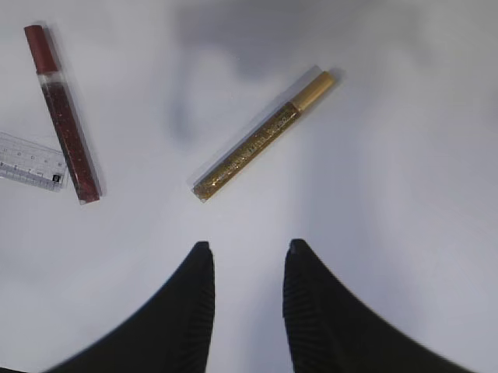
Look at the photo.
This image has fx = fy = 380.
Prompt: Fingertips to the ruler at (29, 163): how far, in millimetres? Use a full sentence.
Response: The separation between the fingertips and the ruler at (29, 163) measures 243 millimetres.

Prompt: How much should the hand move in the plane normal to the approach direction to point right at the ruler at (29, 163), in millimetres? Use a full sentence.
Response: The sideways and vertical offset from the gripper's axis to the ruler at (29, 163) is 162 millimetres left and 42 millimetres down.

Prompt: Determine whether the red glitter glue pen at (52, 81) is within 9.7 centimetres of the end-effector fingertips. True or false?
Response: False.

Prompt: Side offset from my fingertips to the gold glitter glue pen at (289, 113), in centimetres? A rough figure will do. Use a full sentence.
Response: In the left-right direction, the gold glitter glue pen at (289, 113) is displaced from the claw by 3 centimetres right.

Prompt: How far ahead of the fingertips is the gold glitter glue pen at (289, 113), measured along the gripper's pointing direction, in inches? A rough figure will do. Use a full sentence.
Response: The gripper's remaining advance to be level with the gold glitter glue pen at (289, 113) is 6 inches.

